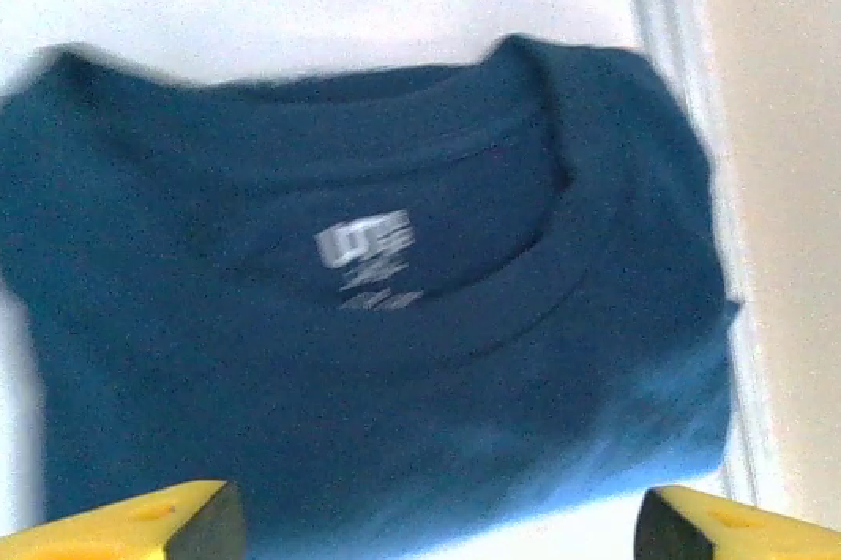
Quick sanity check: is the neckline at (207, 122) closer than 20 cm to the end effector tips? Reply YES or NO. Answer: YES.
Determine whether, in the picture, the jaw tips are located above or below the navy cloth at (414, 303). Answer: Below.
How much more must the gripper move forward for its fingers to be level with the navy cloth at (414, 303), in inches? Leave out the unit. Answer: 4.0
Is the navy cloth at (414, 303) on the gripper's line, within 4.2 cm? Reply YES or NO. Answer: YES.
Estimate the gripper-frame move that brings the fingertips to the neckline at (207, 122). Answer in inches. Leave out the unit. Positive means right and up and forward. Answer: (-2.6, 1.4, 4.4)
